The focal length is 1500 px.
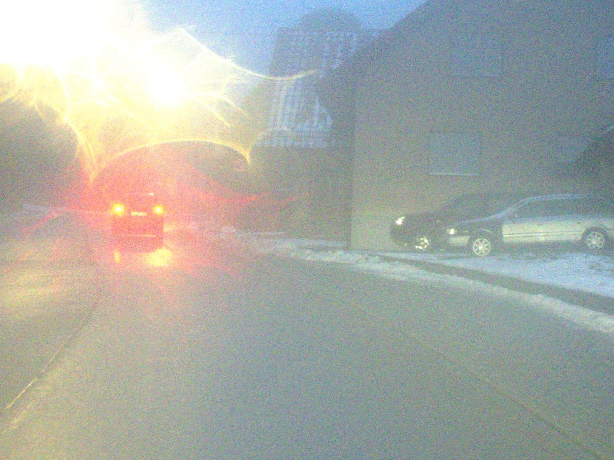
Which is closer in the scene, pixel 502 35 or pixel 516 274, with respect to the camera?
pixel 516 274

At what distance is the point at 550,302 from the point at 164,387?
37.9ft

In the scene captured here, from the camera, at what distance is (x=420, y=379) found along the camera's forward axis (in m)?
12.9

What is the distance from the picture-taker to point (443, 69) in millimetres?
41534

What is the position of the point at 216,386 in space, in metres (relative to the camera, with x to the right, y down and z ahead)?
(-0.76, 1.30, 12.57)

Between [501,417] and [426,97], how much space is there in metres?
31.2

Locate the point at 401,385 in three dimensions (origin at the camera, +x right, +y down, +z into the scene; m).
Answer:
(0.80, 1.31, 12.65)

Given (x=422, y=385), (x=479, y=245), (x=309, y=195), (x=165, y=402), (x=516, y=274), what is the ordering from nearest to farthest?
(x=165, y=402), (x=422, y=385), (x=516, y=274), (x=479, y=245), (x=309, y=195)

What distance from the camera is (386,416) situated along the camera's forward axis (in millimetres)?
10845

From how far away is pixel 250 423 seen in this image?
34.5ft

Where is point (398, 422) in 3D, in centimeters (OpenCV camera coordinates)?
(64, 134, 1053)

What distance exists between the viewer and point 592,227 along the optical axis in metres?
35.5

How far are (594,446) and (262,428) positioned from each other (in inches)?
85.7

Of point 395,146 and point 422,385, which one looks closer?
point 422,385

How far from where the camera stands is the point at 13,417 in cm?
1046

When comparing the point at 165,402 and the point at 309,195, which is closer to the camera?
the point at 165,402

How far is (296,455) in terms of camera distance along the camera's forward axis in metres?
9.12

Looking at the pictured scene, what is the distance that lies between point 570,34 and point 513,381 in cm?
2947

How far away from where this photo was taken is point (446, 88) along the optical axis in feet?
136

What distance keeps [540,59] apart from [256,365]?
95.3ft

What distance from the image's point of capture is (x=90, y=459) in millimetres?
8923

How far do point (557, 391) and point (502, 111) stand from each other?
29.5 meters

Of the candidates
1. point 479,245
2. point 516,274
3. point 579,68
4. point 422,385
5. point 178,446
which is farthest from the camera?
point 579,68
